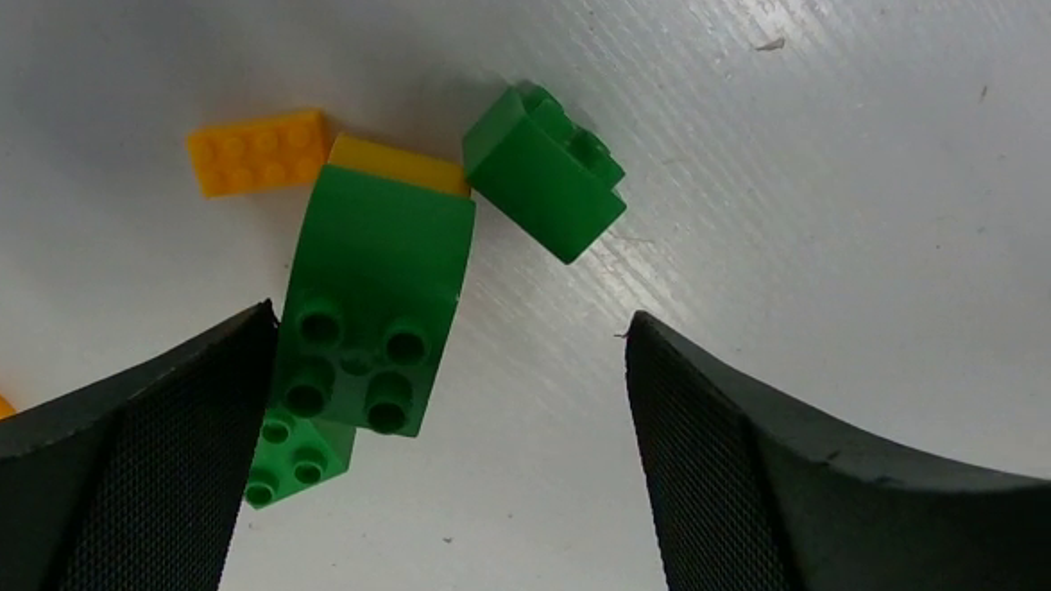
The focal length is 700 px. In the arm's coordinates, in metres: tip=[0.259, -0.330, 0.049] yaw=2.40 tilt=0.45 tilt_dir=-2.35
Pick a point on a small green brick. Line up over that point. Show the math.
Small green brick: pixel (301, 452)
Spot straight below the gripper: (447, 323)
Error right in the picture ~ -0.041 m
Error up in the picture ~ -0.054 m
Picture right, in the arm's axes = (cos(yaw), sin(yaw)) = (cos(2.40), sin(2.40)) = (-0.737, 0.675)
Picture up, in the arm's axes = (-sin(yaw), cos(yaw)) = (-0.675, -0.737)
Move = error right * picture right + error up * picture up = -0.041 * (-0.737, 0.675) + (-0.054) * (-0.675, -0.737) = (0.067, 0.012) m
Goal = tip + move = (0.259, -0.330) + (0.067, 0.012) = (0.326, -0.318) m
Distance to move = sqrt(0.067**2 + 0.012**2) = 0.068 m
Lined up to begin with (within 0.02 m)? 0.068 >= 0.02, so no
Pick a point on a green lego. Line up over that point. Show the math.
Green lego: pixel (543, 169)
Spot straight below the gripper: (447, 323)
Error right in the picture ~ 0.020 m
Error up in the picture ~ 0.030 m
Picture right, in the arm's axes = (cos(yaw), sin(yaw)) = (cos(2.40), sin(2.40)) = (-0.737, 0.675)
Picture up, in the arm's axes = (-sin(yaw), cos(yaw)) = (-0.675, -0.737)
Move = error right * picture right + error up * picture up = 0.020 * (-0.737, 0.675) + 0.030 * (-0.675, -0.737) = (-0.035, -0.009) m
Goal = tip + move = (0.259, -0.330) + (-0.035, -0.009) = (0.224, -0.339) m
Distance to move = sqrt((-0.035)**2 + (-0.009)**2) = 0.036 m
Lined up to begin with (within 0.02 m)? 0.036 >= 0.02, so no
